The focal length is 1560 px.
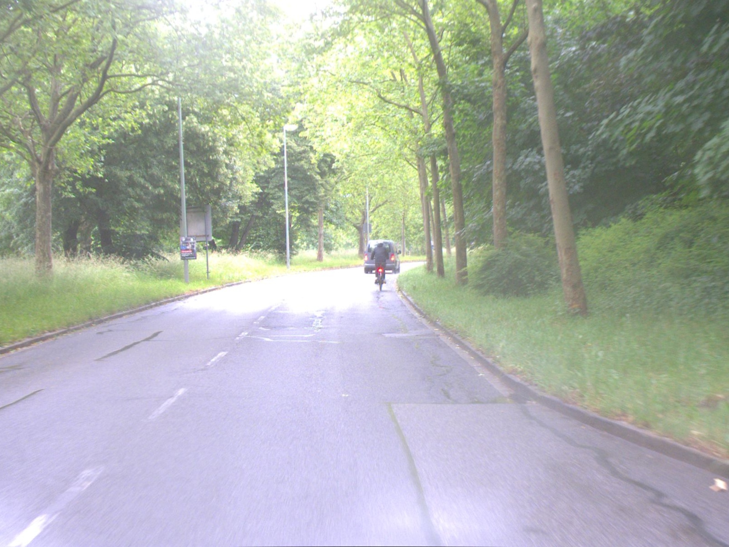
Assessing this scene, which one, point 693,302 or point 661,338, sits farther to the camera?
point 693,302

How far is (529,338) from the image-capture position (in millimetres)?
21150

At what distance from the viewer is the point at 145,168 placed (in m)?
63.0

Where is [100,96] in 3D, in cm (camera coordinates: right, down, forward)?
(-889, -591, 5248)

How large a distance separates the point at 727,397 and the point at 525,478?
2579 mm

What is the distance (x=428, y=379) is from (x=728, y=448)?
8258 millimetres

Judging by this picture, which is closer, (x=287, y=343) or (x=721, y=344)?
(x=721, y=344)

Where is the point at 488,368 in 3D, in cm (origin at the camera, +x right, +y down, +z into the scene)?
(159, 121, 2001)

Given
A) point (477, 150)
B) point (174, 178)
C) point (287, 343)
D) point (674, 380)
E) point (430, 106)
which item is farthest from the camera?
point (174, 178)

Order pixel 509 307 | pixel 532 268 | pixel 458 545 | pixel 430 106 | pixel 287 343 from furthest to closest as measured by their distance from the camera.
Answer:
pixel 430 106 > pixel 532 268 > pixel 509 307 > pixel 287 343 > pixel 458 545

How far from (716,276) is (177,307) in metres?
24.9

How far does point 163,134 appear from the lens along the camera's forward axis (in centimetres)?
6382

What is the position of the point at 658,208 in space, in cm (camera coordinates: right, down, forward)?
(709, -156, 3772)

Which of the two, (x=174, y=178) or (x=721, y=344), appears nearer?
(x=721, y=344)

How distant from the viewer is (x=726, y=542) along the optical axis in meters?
8.37

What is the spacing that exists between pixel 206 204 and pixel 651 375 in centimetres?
5691

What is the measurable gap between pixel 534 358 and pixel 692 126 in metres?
3.70

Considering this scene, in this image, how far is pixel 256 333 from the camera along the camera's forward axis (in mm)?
28189

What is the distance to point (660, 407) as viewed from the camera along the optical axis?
39.7 ft

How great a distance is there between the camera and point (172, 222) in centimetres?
6378

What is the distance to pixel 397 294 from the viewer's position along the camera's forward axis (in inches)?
2089

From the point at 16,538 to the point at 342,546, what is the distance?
1.76 metres

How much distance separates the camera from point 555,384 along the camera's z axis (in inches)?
594
